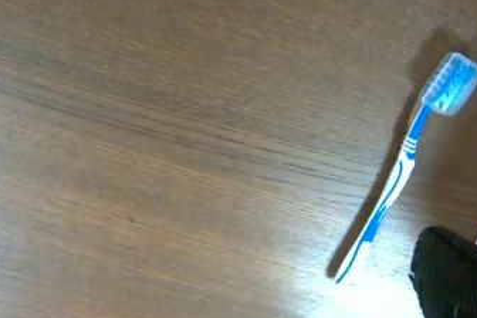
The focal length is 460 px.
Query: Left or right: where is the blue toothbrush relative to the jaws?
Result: right
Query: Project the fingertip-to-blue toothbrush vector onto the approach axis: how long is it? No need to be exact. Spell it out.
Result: eighteen centimetres
